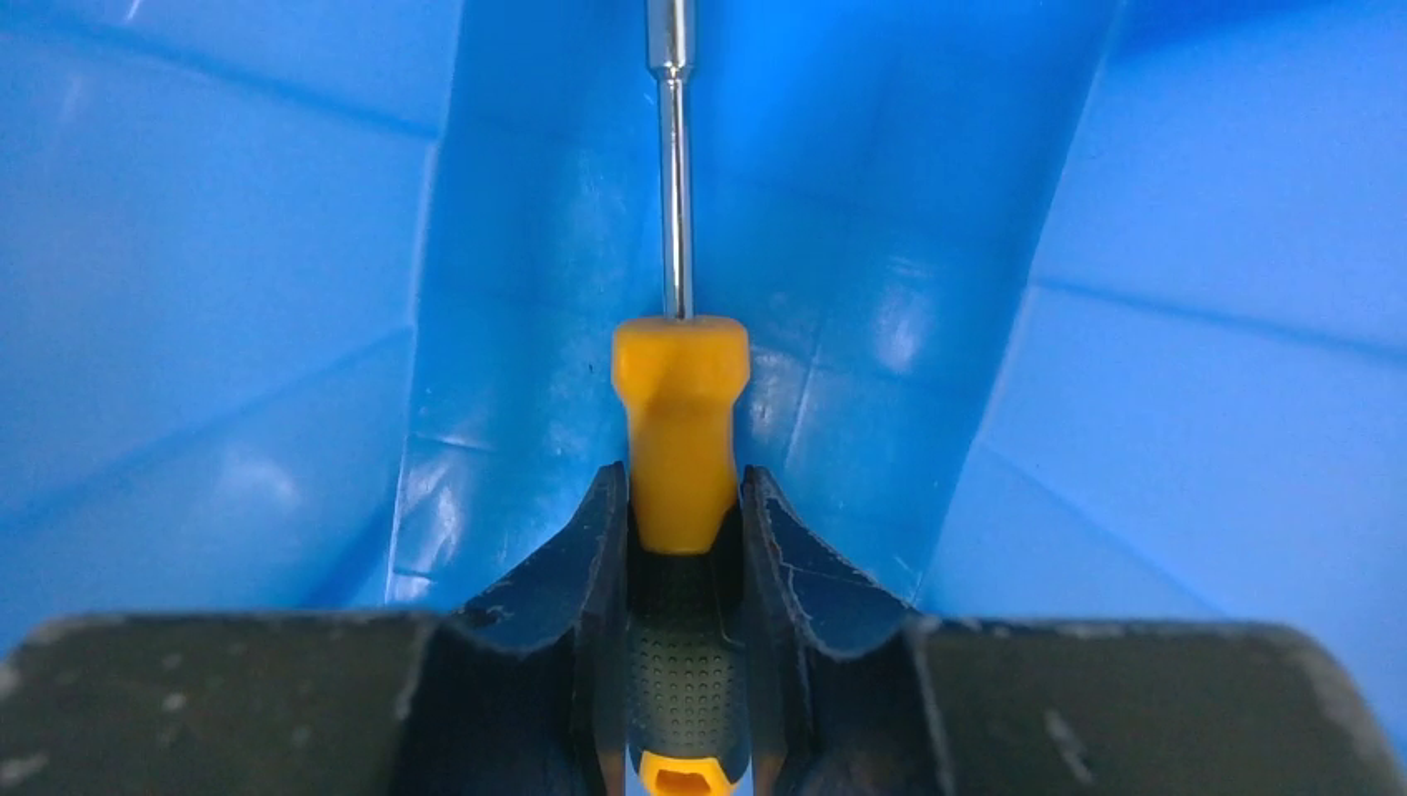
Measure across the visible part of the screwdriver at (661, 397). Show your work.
Actual size ≈ 2.1 cm
Endpoints: (621, 397), (737, 397)
Apparent size = 737 - 621 = 116 px
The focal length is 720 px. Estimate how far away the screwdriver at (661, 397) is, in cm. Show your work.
Depth = focal length × actual size / apparent size = 720 × 2.1 / 116 = 13.0 cm
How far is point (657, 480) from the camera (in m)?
0.127
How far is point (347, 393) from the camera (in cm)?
15.2
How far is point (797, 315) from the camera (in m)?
0.151
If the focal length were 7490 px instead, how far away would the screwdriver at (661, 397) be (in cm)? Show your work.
Depth = focal length × actual size / apparent size = 7490 × 2.1 / 116 = 135.6 cm
